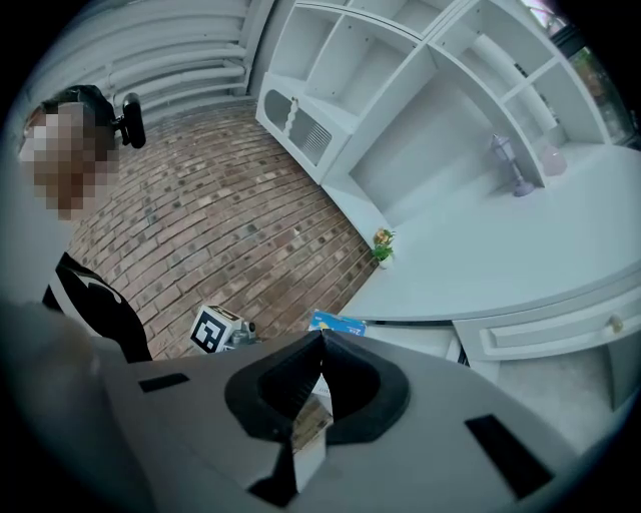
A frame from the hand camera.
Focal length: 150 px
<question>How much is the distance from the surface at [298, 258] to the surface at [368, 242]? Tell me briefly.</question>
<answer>Roughly 0.344 metres in a straight line.</answer>
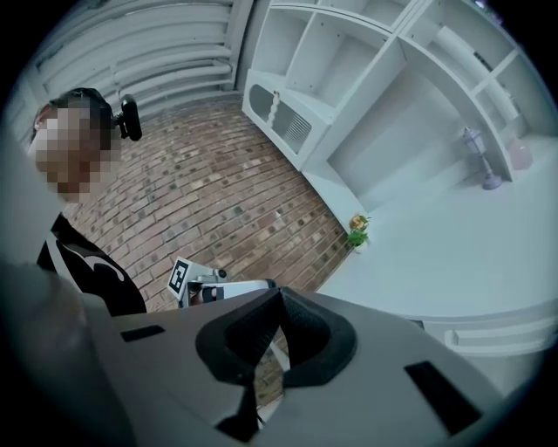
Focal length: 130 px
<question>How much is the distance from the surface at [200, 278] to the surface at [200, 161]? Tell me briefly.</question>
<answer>Roughly 0.747 metres in a straight line.</answer>
